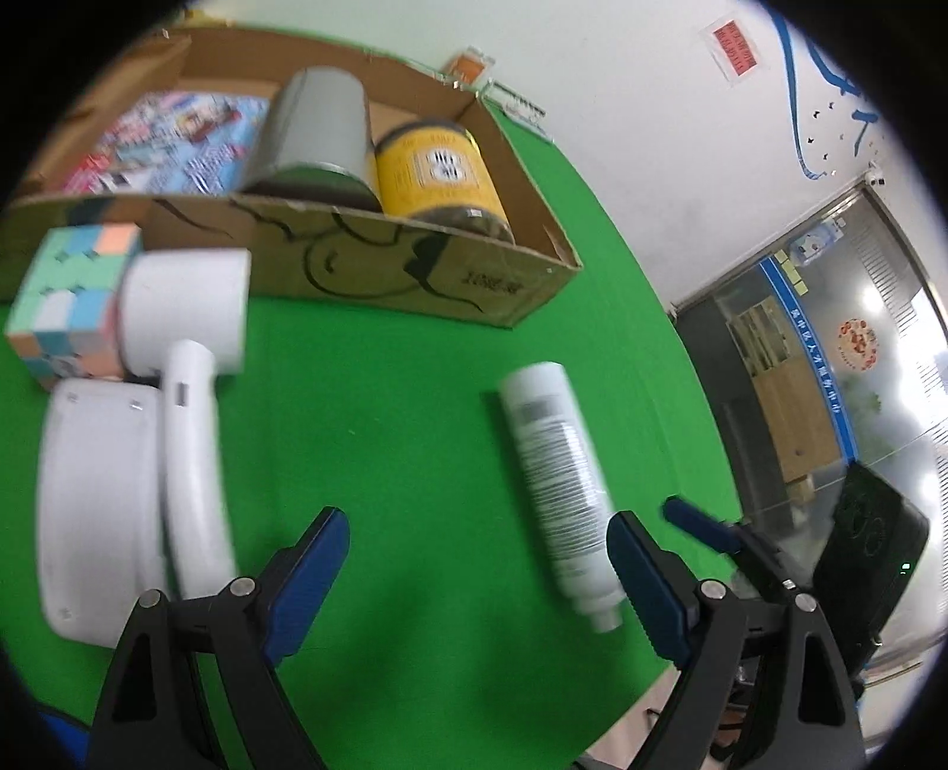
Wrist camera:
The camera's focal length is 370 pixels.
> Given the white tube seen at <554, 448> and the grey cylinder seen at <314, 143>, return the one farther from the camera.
white tube
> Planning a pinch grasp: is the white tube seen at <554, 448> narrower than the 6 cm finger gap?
yep
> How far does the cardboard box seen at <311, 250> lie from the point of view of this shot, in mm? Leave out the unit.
147
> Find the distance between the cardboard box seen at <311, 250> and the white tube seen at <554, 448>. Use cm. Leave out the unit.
16.4
